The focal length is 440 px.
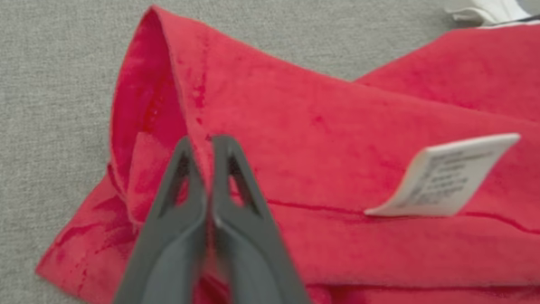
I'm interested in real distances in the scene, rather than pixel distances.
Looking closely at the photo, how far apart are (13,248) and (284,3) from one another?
184 millimetres

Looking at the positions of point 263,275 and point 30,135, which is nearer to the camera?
point 263,275

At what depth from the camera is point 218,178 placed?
0.288 feet

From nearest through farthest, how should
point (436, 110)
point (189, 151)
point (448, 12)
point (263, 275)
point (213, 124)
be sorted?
point (263, 275) < point (189, 151) < point (213, 124) < point (436, 110) < point (448, 12)

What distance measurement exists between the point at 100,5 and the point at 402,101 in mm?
166

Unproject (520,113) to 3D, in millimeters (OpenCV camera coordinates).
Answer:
(86, -14, 162)

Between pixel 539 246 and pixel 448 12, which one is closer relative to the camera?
pixel 539 246

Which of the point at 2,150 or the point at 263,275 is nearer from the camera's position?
the point at 263,275

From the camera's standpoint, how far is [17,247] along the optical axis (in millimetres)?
139

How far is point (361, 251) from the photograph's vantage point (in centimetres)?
12.1

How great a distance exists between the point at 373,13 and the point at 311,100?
138mm

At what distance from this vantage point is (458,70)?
16.2cm

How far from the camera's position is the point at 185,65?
0.407 feet

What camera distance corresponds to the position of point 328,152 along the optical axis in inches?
5.17

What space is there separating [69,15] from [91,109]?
2.82 inches

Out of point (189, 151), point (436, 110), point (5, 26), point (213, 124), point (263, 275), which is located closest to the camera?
point (263, 275)

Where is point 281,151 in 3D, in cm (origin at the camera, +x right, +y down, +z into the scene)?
(0.3, 0.0, 12.7)

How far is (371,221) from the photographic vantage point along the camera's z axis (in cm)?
12.5

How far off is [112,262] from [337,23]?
0.174m

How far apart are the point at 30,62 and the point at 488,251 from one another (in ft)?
0.631

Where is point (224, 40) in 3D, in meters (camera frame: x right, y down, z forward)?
(-0.014, -0.035, 0.137)

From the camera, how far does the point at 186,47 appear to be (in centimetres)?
12.6

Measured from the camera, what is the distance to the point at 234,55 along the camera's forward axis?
0.136 metres
